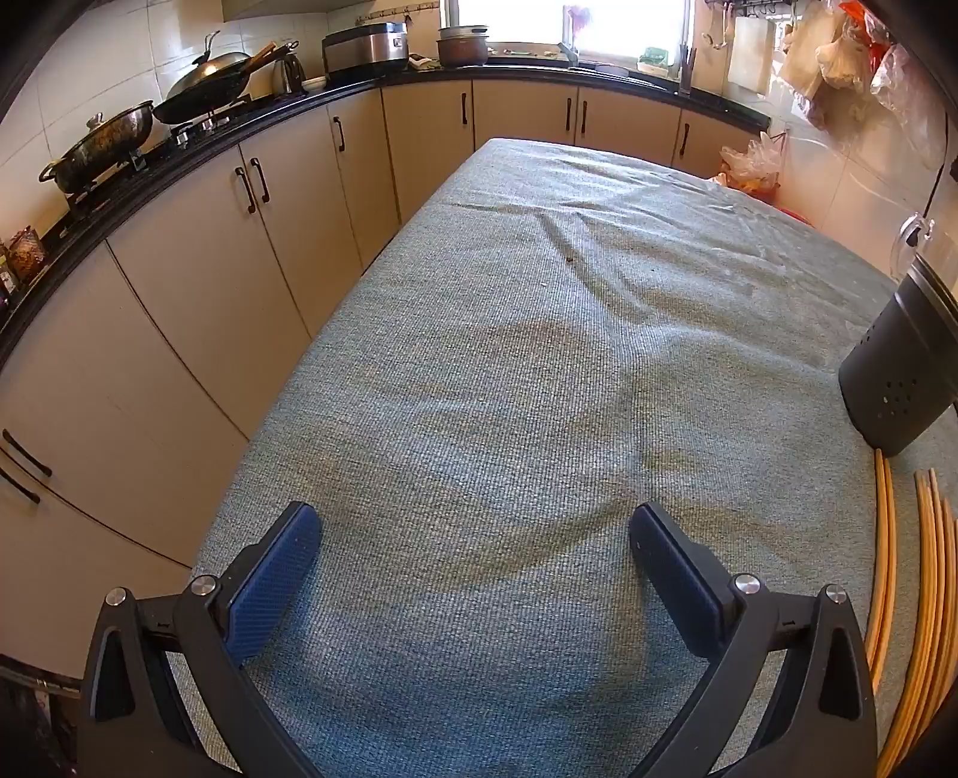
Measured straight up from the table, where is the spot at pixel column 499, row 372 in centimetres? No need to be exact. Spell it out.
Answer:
Zero centimetres.
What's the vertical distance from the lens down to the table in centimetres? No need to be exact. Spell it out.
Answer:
Eleven centimetres.
